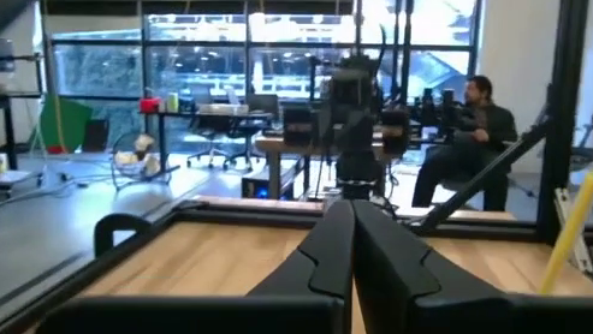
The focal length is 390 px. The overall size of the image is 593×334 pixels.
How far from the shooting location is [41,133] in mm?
4591

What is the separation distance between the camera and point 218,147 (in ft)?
15.856

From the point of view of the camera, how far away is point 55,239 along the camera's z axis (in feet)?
10.050

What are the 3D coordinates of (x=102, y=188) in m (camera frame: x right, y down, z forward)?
(-2.134, 0.230, 4.426)

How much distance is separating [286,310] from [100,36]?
542.5 cm

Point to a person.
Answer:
(478, 131)

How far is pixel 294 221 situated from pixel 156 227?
267mm

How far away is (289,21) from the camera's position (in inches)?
175.53

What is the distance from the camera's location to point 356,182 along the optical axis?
0.770 meters

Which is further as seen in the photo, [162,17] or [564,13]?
[162,17]

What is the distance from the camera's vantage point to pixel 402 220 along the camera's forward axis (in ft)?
2.610

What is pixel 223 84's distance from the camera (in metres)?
4.640

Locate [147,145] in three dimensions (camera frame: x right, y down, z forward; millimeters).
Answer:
(-1738, -250, 4651)

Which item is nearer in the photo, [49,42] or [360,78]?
[360,78]

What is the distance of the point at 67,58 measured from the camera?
474.0cm

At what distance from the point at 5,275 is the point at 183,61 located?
2903mm

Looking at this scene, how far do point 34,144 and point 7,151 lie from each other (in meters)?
0.290

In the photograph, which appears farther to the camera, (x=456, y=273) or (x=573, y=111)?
(x=573, y=111)
